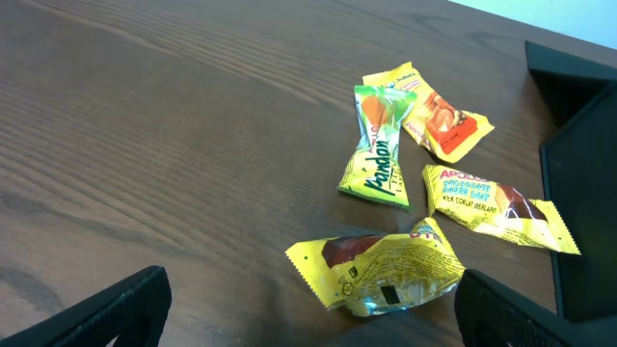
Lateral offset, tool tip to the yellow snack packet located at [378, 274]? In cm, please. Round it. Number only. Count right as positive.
4
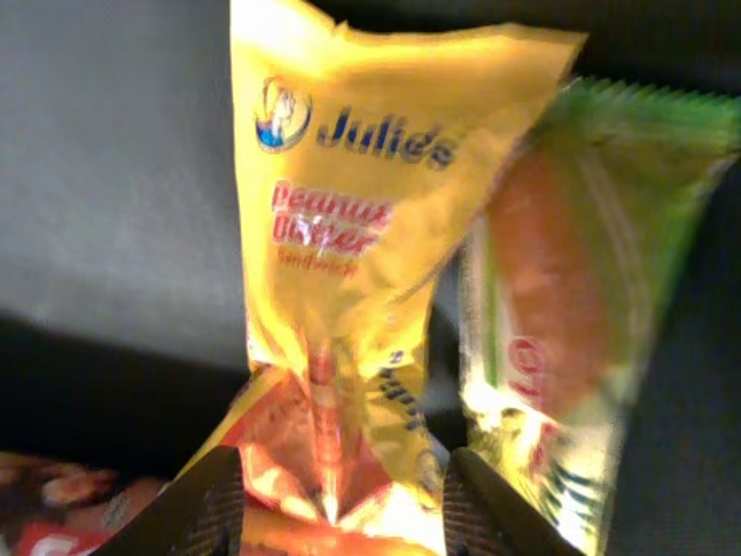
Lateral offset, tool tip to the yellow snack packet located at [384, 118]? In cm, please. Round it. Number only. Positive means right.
1
